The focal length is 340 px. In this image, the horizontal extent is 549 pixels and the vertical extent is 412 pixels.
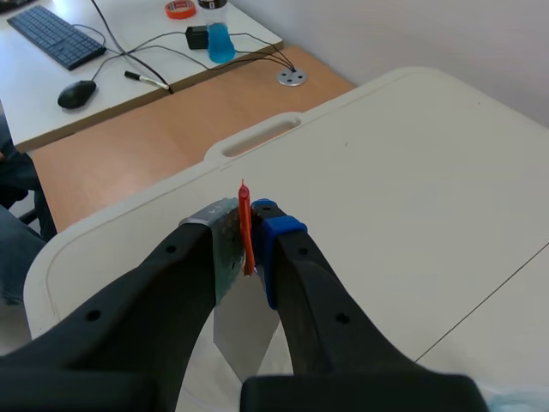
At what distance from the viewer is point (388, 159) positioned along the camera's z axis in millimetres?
365

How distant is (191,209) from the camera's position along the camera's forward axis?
1.085ft

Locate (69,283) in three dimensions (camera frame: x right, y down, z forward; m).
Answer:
(-0.184, 0.070, 0.290)

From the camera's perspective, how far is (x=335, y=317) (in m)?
0.066

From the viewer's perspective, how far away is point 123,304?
0.067m

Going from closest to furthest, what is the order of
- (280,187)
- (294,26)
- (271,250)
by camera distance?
(271,250) → (280,187) → (294,26)

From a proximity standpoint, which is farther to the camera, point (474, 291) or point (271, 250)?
point (474, 291)

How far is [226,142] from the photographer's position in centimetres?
39.3

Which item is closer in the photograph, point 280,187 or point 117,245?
point 117,245

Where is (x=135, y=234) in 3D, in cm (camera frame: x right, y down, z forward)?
(-13.6, 2.9, 31.4)

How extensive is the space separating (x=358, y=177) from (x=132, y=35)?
2.916ft

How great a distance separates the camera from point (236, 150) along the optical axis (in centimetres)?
38.6

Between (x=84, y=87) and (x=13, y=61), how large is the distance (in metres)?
0.300

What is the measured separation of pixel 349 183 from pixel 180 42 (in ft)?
2.555

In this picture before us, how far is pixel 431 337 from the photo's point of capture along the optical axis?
0.841 ft

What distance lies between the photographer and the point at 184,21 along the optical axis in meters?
0.981

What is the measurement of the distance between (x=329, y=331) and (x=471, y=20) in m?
0.630

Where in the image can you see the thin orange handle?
[245, 218]
